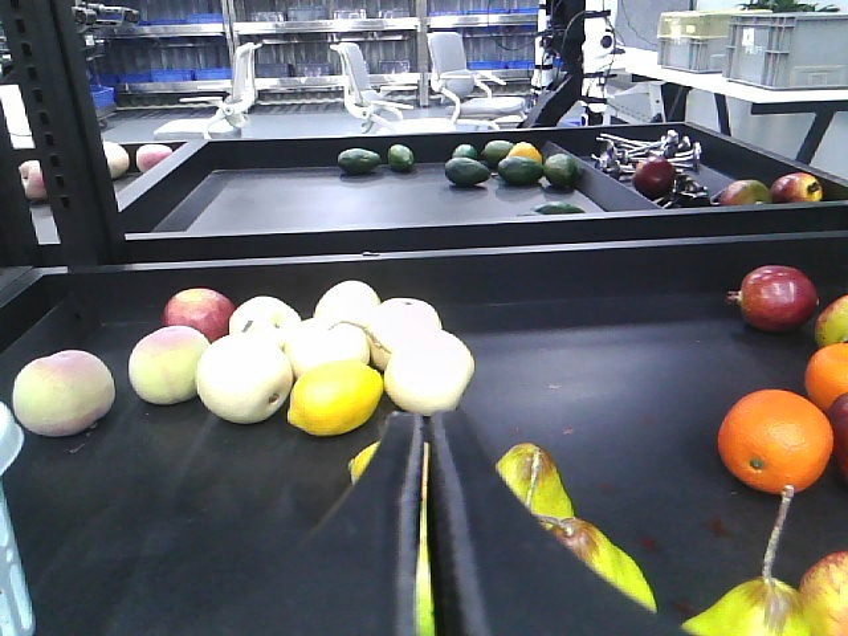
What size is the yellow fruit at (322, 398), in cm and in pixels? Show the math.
True span ≈ 8.0 cm
Edges: (290, 398), (379, 398)
Span in the image = 379 - 290 = 89 px
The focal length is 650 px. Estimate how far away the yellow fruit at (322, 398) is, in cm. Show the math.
Depth = focal length · true span / span in the image = 650 · 8.0 / 89 = 58.4 cm
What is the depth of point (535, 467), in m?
0.42
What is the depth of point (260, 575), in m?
0.45
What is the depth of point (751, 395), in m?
0.52
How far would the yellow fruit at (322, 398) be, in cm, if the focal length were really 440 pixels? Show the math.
Depth = focal length · true span / span in the image = 440 · 8.0 / 89 = 39.6 cm
